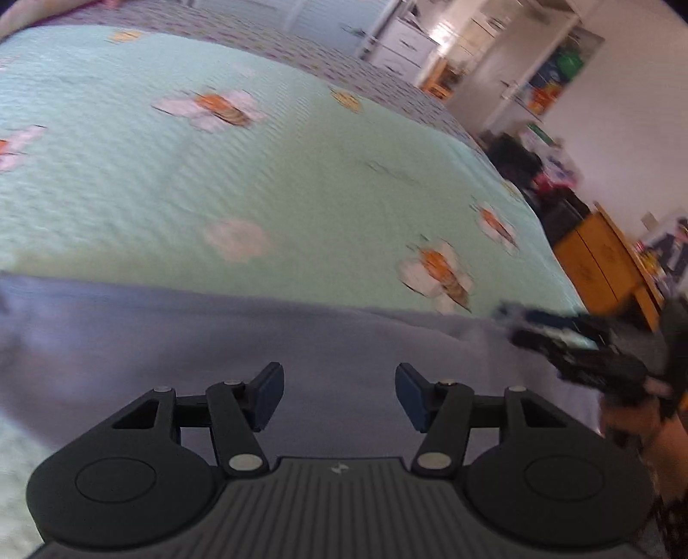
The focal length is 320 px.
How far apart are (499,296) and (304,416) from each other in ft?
1.24

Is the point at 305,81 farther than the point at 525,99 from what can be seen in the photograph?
No

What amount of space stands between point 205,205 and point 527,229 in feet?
2.62

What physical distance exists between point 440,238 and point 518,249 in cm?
30.2

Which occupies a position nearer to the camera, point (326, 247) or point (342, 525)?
point (342, 525)

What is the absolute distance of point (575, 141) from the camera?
1637 millimetres

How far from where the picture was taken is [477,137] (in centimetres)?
224.5

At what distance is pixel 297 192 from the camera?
35.9 centimetres

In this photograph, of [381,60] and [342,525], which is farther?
[381,60]

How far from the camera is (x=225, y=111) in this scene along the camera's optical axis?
1.328ft

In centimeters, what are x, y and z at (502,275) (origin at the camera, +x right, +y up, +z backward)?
(28.3, 2.7, -50.4)

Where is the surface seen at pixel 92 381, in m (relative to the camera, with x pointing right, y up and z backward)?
(-0.143, -0.052, -0.141)

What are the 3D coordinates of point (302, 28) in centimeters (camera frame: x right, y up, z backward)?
(-24.9, 183.4, -167.1)

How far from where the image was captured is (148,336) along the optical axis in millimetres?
175

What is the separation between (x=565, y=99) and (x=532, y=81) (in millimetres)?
352

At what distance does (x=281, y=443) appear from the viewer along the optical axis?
0.600 ft

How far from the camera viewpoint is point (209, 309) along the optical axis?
8.07 inches

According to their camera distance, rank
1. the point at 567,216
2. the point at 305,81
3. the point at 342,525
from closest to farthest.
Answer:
the point at 342,525 < the point at 305,81 < the point at 567,216

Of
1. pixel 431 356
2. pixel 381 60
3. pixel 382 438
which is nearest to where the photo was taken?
pixel 382 438

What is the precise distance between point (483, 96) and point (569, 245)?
186.6cm

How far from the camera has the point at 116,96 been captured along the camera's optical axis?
1.028ft

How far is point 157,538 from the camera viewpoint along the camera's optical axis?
0.125ft

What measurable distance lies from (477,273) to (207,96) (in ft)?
1.67
